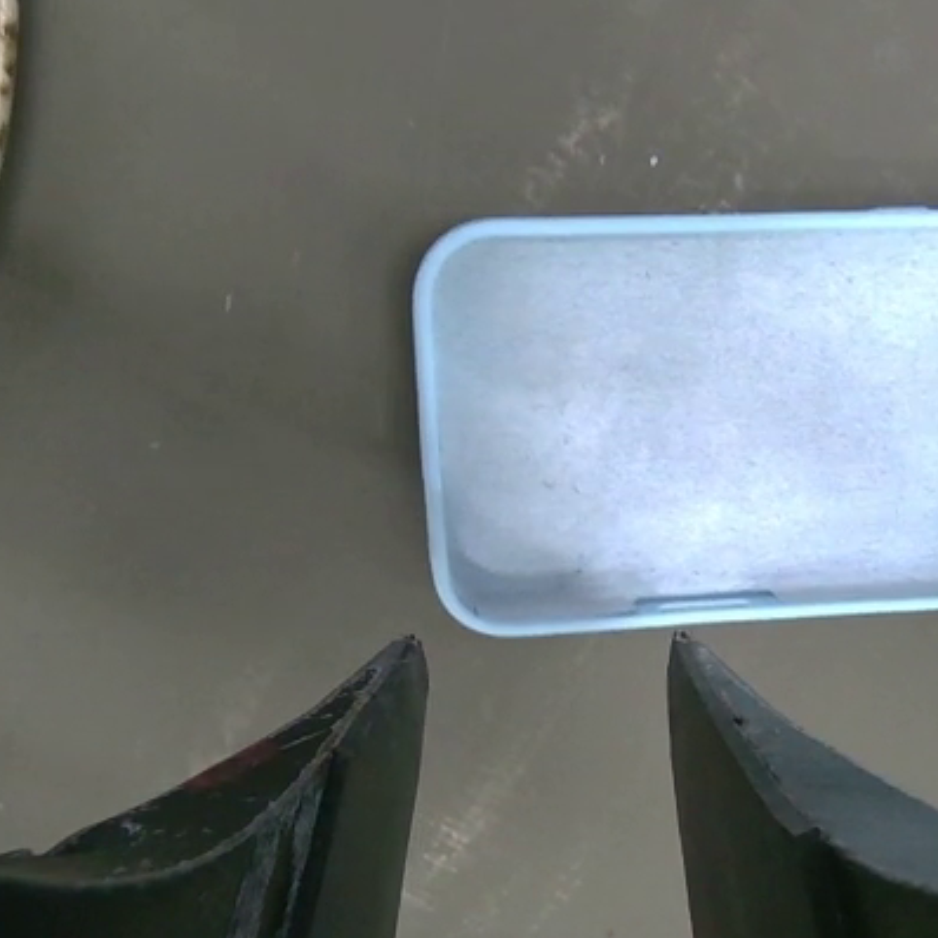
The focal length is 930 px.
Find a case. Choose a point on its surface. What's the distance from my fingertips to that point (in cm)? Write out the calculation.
Where the fingertips would meet: pixel (546, 659), depth ≈ 14.9 cm
Case: pixel (694, 418), depth ≈ 17.6 cm
Ahead = object depth - fingertip depth = 17.6 - 14.9 = 2.7 cm
Right of the fingertips ≈ 2.7 cm
Down from the fingertips ≈ -4.2 cm
Total distance = √(ahead² + right² + down²) = √(2.7² + 2.7² + (-4.2)²) = 5.7 cm
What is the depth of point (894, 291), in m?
0.173
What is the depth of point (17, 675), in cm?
18.2
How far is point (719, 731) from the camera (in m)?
0.103
